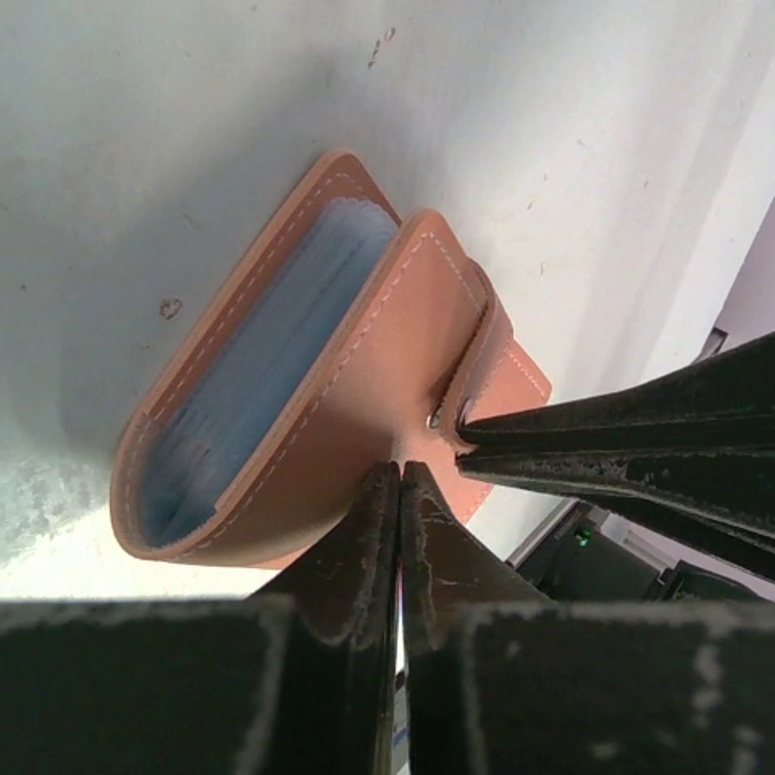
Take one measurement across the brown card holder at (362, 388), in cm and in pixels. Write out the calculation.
True span ≈ 6.6 cm
Opposite edges: (232, 566), (457, 243)
Apparent span = sqrt((457 - 232)^2 + (566 - 243)^2) = 394 px
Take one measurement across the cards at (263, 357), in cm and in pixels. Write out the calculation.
True span ≈ 7.1 cm
Opposite edges: (146, 536), (367, 200)
Apparent span = sqrt((367 - 146)^2 + (536 - 200)^2) = 402 px
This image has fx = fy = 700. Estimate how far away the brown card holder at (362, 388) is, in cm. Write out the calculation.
Depth = focal length * true span / apparent span = 700 * 6.6 / 394 = 11.7 cm
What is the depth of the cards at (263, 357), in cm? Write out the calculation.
Depth = focal length * true span / apparent span = 700 * 7.1 / 402 = 12.4 cm
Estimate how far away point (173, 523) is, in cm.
11.9
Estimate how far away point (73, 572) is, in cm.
12.5
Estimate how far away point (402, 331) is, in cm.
11.8
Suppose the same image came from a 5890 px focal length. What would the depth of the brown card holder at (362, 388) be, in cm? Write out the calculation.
Depth = focal length * true span / apparent span = 5890 * 6.6 / 394 = 98.7 cm
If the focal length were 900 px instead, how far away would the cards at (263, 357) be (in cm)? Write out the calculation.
Depth = focal length * true span / apparent span = 900 * 7.1 / 402 = 15.9 cm
